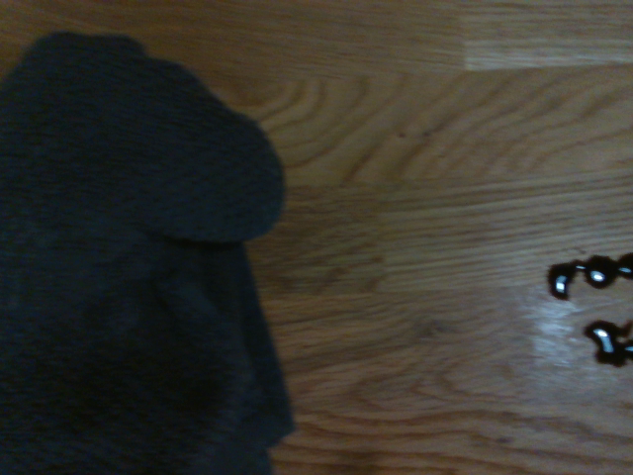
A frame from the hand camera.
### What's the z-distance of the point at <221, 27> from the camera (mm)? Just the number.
274

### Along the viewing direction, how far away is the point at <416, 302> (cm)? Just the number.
26

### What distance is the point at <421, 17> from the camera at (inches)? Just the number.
11

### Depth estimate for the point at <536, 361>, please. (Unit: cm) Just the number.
26

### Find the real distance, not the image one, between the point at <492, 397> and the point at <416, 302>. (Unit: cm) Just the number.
5

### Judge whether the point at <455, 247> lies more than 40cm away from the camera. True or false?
False

